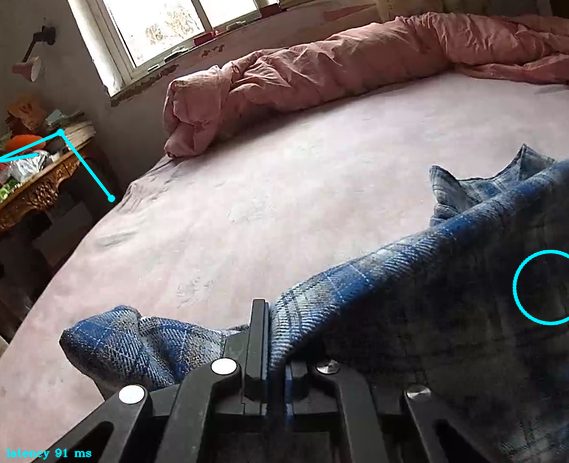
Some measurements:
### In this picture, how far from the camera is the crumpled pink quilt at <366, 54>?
~741 mm.

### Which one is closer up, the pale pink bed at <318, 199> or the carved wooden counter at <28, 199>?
The pale pink bed.

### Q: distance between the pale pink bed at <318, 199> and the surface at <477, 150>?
~250 mm.

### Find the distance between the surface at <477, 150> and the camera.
~350 mm.

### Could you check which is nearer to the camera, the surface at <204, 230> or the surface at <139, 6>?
The surface at <204, 230>.

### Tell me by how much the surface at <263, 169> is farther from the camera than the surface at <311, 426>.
~475 mm.

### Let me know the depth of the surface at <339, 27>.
~948 mm.

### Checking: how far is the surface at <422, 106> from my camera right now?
~560 mm.

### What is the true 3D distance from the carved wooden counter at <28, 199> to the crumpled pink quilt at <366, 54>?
~1225 mm.

